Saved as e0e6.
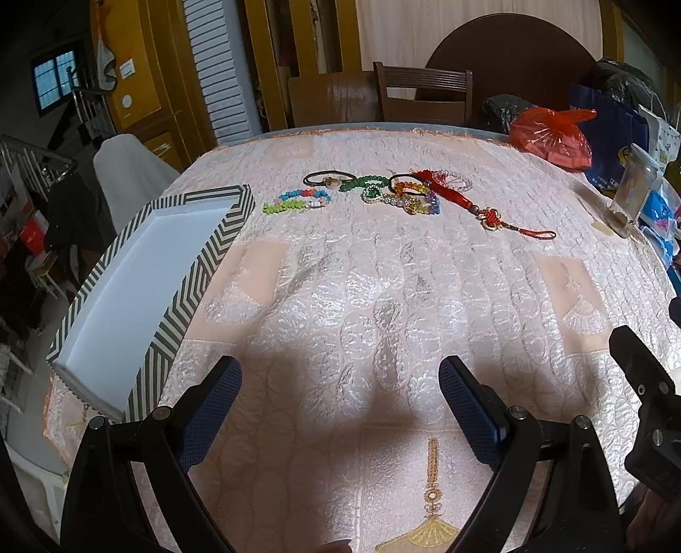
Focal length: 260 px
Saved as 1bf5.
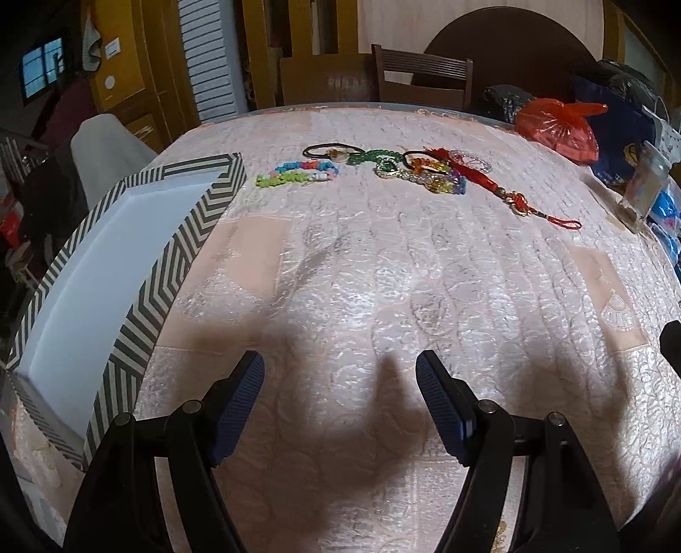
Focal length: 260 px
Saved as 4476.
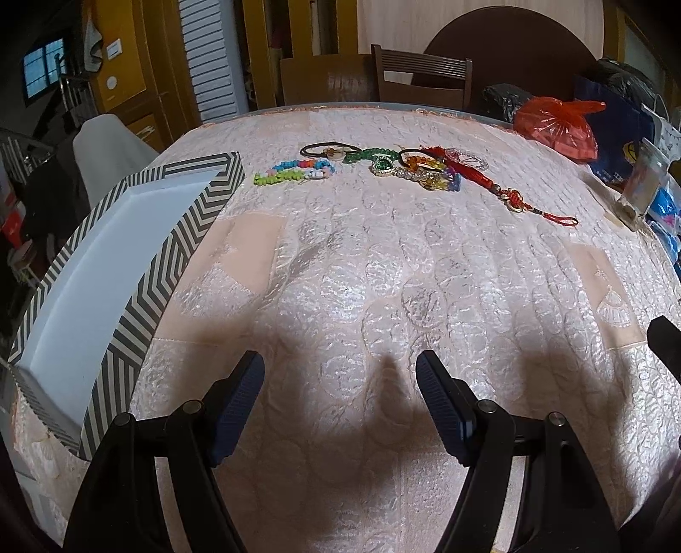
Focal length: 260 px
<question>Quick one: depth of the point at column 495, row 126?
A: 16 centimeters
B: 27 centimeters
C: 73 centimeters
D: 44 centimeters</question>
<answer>D</answer>
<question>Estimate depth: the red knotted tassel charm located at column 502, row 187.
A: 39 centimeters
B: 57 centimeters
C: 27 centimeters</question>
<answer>C</answer>
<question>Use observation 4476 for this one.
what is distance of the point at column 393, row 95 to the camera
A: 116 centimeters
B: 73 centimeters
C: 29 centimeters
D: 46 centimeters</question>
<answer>B</answer>
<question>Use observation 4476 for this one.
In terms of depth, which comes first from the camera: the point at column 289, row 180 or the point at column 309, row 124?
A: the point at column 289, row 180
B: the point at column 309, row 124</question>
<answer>A</answer>
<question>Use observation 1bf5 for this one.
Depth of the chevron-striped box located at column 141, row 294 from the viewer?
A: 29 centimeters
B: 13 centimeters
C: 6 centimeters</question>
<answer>B</answer>
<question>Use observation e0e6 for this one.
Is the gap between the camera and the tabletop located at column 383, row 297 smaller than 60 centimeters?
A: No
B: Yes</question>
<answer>B</answer>
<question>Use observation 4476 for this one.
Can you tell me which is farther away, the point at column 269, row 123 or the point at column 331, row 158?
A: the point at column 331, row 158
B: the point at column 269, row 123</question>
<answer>B</answer>
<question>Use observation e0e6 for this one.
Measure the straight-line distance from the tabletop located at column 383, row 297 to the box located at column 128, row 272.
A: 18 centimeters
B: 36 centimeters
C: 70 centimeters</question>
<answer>B</answer>
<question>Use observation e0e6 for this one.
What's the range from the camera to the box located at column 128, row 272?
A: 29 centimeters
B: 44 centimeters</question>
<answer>A</answer>
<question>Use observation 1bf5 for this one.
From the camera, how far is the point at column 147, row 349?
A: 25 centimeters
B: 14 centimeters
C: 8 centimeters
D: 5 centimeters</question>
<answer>B</answer>
